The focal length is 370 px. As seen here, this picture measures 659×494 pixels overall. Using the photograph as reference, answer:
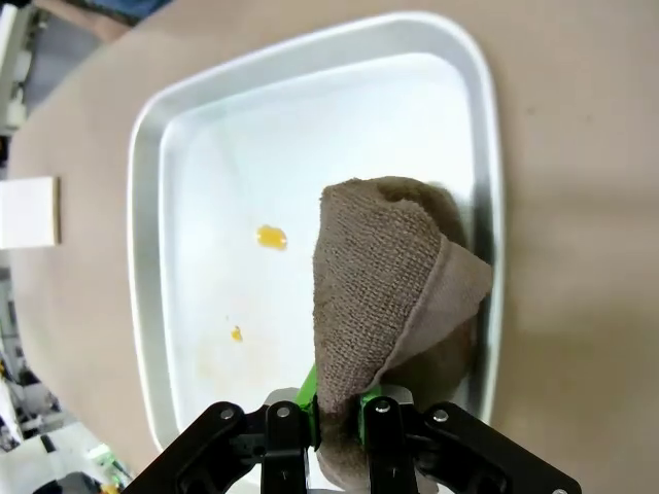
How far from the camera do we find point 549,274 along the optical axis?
16.9 centimetres

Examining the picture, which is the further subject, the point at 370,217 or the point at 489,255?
the point at 489,255

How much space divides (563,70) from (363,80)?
0.118 meters

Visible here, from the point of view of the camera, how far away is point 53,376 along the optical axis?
584mm

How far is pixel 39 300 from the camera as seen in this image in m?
0.569

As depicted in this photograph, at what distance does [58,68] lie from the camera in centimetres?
221.5

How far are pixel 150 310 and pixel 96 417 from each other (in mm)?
333

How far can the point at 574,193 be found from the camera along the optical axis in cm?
16.0

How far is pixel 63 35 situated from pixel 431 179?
141.68 inches

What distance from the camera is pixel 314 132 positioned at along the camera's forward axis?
0.232 m

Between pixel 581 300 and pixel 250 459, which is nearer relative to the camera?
pixel 250 459

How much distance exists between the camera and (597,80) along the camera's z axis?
0.475ft

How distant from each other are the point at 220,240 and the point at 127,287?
0.166 metres

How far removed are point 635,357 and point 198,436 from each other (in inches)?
8.02

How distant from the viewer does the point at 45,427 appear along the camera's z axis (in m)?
1.665

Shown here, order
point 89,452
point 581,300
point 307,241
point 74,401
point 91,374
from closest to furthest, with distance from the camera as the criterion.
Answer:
point 581,300 < point 307,241 < point 91,374 < point 74,401 < point 89,452

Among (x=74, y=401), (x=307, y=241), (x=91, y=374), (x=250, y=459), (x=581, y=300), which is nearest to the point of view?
(x=250, y=459)

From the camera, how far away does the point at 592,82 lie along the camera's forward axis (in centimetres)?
14.7

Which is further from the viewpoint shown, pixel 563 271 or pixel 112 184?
pixel 112 184

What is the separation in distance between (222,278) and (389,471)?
0.230 metres

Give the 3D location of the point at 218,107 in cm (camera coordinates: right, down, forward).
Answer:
(-8.8, -11.6, 27.4)

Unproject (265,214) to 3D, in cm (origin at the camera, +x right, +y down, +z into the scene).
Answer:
(-4.4, -2.8, 25.7)

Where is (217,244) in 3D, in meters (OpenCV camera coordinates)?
(-0.086, -0.008, 0.283)
